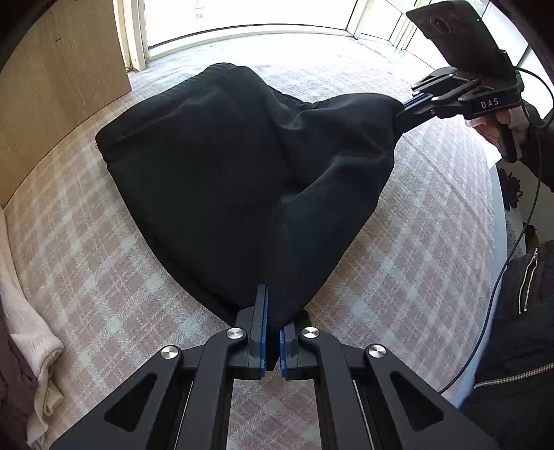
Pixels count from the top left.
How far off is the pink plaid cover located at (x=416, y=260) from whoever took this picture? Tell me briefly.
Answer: Measured from the camera, the pink plaid cover located at (x=416, y=260) is 18.3 cm away.
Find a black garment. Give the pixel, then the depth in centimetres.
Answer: (x=225, y=166), 15.2 cm
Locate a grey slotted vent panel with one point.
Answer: This image doesn't seem to have a grey slotted vent panel in it.
